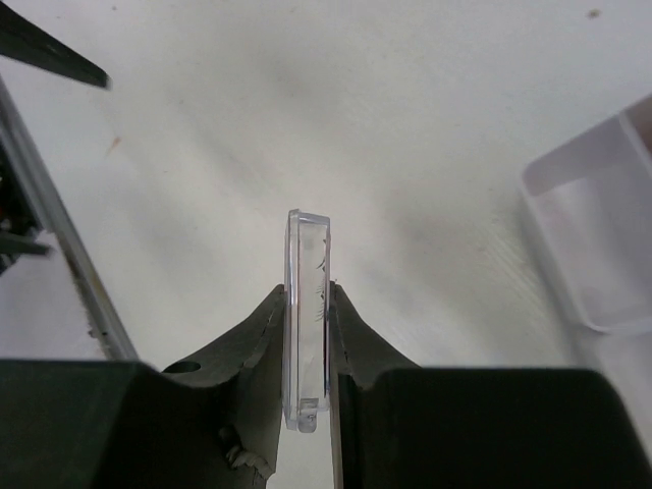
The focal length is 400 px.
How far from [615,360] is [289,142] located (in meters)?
0.30

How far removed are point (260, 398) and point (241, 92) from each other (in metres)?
0.38

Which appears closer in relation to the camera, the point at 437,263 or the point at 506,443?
the point at 506,443

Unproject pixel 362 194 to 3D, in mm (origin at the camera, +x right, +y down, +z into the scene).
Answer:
(29, -46, 329)

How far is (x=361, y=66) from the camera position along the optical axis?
1.136 feet

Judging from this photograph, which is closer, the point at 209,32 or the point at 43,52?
the point at 43,52

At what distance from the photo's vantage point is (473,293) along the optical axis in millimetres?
284

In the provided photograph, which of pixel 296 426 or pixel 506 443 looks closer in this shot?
pixel 506 443

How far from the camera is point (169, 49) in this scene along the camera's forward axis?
17.77 inches

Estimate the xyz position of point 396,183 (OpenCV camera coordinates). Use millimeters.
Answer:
(56, -53, 319)

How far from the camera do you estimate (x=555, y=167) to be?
0.23 metres

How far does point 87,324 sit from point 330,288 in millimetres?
411

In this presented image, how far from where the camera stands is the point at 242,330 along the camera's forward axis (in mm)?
99

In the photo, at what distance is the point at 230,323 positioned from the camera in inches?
14.39

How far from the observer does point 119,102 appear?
0.47m

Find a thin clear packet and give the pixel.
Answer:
(308, 305)

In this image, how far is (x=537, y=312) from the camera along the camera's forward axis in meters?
0.27

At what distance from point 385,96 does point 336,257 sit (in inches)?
5.54
